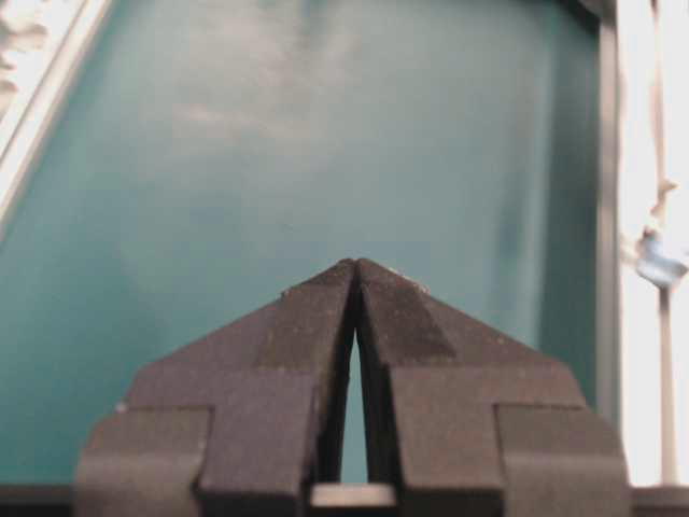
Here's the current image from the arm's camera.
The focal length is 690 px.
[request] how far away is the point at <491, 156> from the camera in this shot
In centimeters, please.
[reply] 30.4 centimeters
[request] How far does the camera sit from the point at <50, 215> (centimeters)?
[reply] 27.7 centimeters
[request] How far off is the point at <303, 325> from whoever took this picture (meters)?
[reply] 0.100 meters
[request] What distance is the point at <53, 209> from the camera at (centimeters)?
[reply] 27.8 centimeters
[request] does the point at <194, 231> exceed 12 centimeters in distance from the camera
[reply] Yes
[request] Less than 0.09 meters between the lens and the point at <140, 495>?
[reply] Yes
